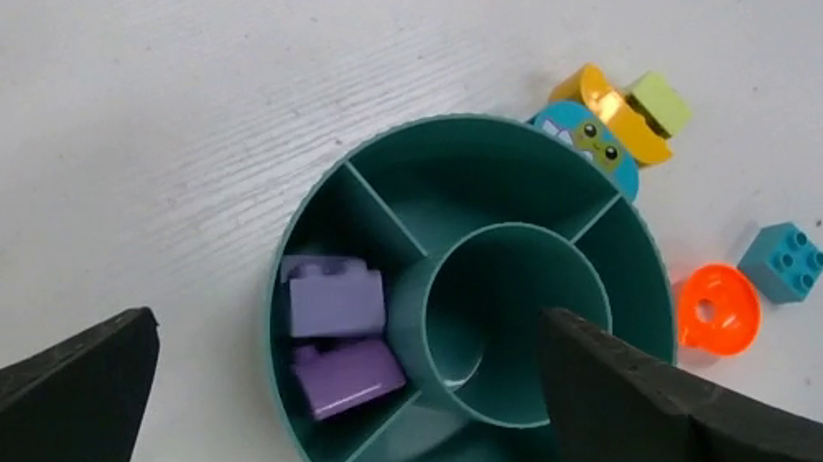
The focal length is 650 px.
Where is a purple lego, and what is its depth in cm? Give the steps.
Pixel: (356, 374)
Endpoints: (303, 387), (391, 351)
Size in pixels = sqrt((391 - 303)**2 + (387 - 351)**2) = 95 px
Real size ~ 3.1 cm
Depth = focal length * real size / size in pixels = 650 * 3.1 / 95 = 21.2 cm
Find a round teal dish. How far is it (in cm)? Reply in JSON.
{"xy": [437, 189], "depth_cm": 28.6}
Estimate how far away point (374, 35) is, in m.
0.33
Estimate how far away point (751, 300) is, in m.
0.33
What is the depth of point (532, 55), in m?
0.34
